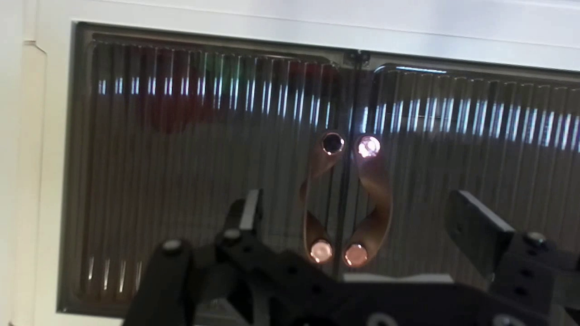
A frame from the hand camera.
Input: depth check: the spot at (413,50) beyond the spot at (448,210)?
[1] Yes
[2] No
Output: 1
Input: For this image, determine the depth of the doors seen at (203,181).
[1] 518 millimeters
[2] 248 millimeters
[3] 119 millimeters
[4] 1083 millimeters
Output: 2
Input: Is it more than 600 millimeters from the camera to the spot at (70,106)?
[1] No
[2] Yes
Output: 1
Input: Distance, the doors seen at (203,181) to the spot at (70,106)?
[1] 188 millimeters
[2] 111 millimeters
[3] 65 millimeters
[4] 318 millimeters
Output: 2
